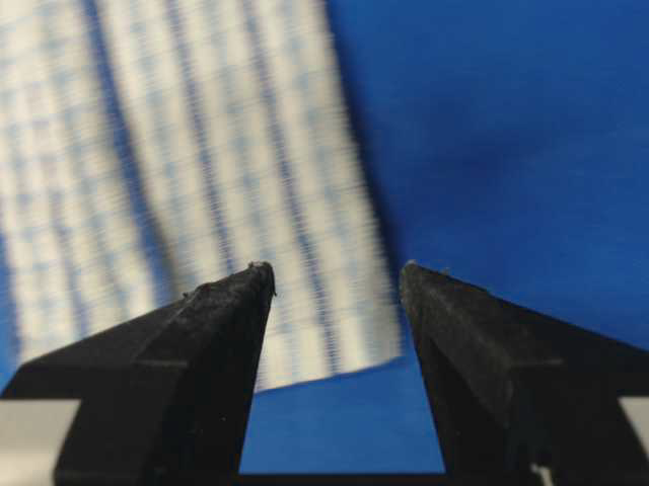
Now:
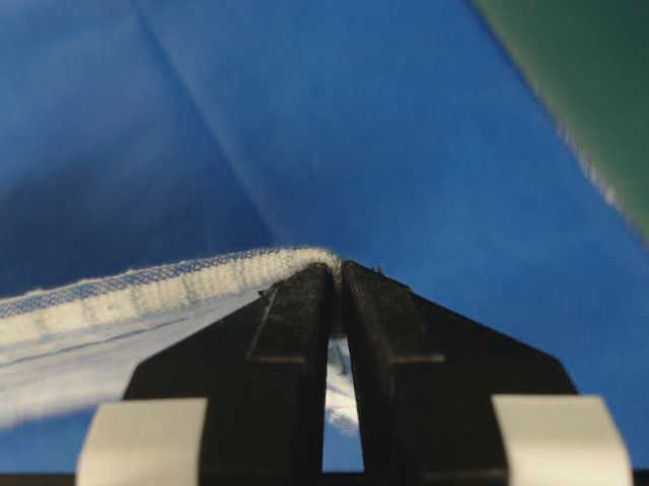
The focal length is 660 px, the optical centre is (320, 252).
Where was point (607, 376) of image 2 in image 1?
out of view
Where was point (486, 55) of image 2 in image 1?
out of view
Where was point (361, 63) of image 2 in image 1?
out of view
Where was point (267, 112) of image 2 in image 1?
out of view
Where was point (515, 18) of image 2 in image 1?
out of view
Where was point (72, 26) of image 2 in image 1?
out of view
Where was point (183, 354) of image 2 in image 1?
on the gripper
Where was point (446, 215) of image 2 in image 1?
out of view
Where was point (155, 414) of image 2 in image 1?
on the gripper
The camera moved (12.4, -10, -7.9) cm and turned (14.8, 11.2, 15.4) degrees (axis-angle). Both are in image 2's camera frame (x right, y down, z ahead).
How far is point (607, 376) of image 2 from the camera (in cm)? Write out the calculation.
In image 1: out of view, so can't triangulate
Depth ~ 32.7 cm
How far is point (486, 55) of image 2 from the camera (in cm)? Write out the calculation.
In image 1: out of view, so can't triangulate
Depth ~ 38.2 cm
